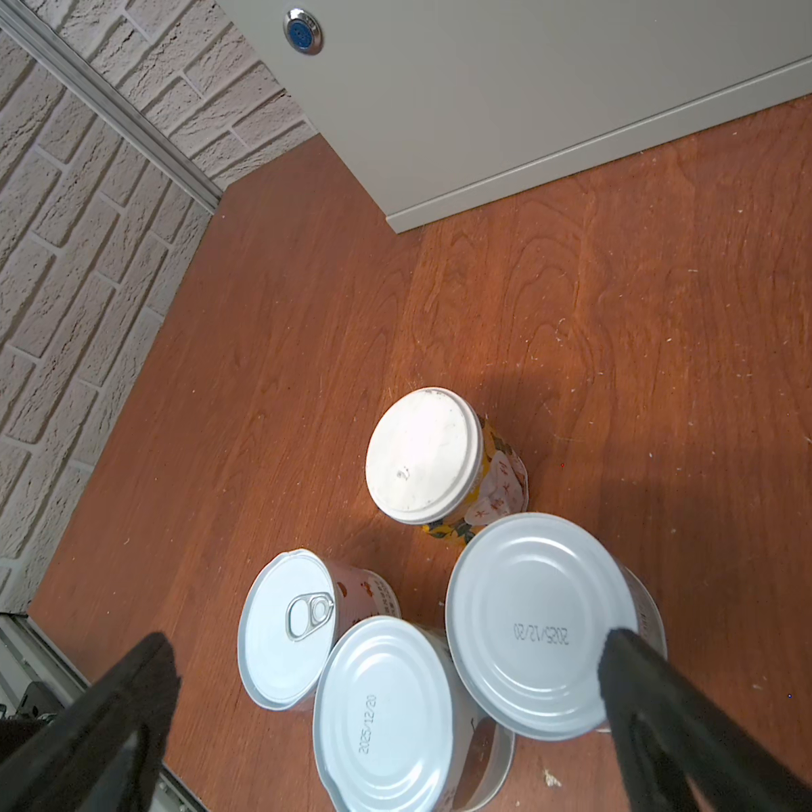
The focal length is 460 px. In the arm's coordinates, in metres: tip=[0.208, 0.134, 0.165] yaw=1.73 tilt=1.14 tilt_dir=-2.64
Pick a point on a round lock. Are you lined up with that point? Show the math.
Round lock: at (302, 29)
Going straight down, the gripper lands at: (548, 673)
Gap right in the image ≈ -0.055 m
Gap up in the image ≈ 0.336 m
Image right, in the arm's axes = (cos(yaw), sin(yaw)) = (cos(1.73), sin(1.73)) = (-0.159, 0.987)
Image up, in the arm's axes = (-sin(yaw), cos(yaw)) = (-0.987, -0.159)
Move = gap right · image right + gap up · image up = -0.055 · (-0.159, 0.987) + 0.336 · (-0.987, -0.159) = (-0.323, -0.108) m
New position = tip + move = (0.208, 0.134) + (-0.323, -0.108) = (-0.115, 0.026) m
Length of the move = √((-0.323)² + (-0.108)²) = 0.341 m
Lined up (within 0.02 m)? 0.341 ≥ 0.02, so no
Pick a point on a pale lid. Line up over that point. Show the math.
Pale lid: at (383, 706)
Going straight down, the gripper lands at: (548, 673)
Gap right in the image ≈ -0.074 m
Gap up in the image ≈ -0.009 m
Image right, in the arm's axes = (cos(yaw), sin(yaw)) = (cos(1.73), sin(1.73)) = (-0.159, 0.987)
Image up, in the arm's axes = (-sin(yaw), cos(yaw)) = (-0.987, -0.159)
Move = gap right · image right + gap up · image up = -0.074 · (-0.159, 0.987) + (-0.009) · (-0.987, -0.159) = (0.021, -0.072) m
New position = tip + move = (0.208, 0.134) + (0.021, -0.072) = (0.229, 0.062) m
Length of the move = √(0.021² + (-0.072)²) = 0.075 m
Lined up to begin with (within 0.02 m)? 0.075 ≥ 0.02, so no
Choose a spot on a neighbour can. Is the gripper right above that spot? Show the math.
Neighbour can: at (446, 471)
Going straight down, the gripper lands at: (548, 673)
Gap right in the image ≈ -0.029 m
Gap up in the image ≈ 0.078 m
Image right, in the arm's axes = (cos(yaw), sin(yaw)) = (cos(1.73), sin(1.73)) = (-0.159, 0.987)
Image up, in the arm's axes = (-sin(yaw), cos(yaw)) = (-0.987, -0.159)
Move = gap right · image right + gap up · image up = -0.029 · (-0.159, 0.987) + 0.078 · (-0.987, -0.159) = (-0.072, -0.041) m
New position = tip + move = (0.208, 0.134) + (-0.072, -0.041) = (0.136, 0.093) m
Length of the move = √((-0.072)² + (-0.041)²) = 0.083 m
Lined up (within 0.02 m)? 0.083 ≥ 0.02, so no
